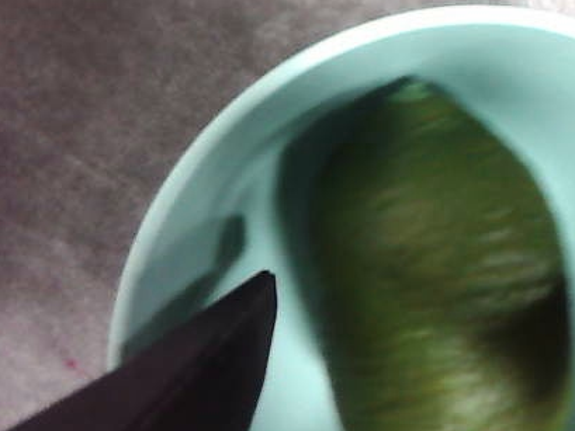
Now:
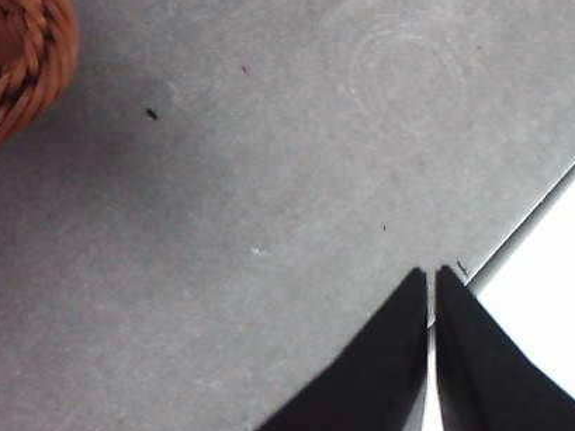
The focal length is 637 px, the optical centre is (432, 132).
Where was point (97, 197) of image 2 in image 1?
out of view
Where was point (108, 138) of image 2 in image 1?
out of view
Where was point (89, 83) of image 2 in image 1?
out of view
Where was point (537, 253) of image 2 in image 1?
out of view
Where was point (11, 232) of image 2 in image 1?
out of view
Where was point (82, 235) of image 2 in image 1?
out of view
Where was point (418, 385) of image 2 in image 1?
on the gripper
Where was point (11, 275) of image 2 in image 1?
out of view
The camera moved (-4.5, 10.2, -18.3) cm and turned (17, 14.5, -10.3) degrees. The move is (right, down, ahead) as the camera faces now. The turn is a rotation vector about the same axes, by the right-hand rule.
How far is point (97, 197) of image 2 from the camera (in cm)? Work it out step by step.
Match in image 1: out of view, so can't triangulate
Depth by eye ~ 25.1 cm
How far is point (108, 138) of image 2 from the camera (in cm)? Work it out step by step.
Match in image 1: out of view, so can't triangulate
Depth by eye ~ 25.7 cm
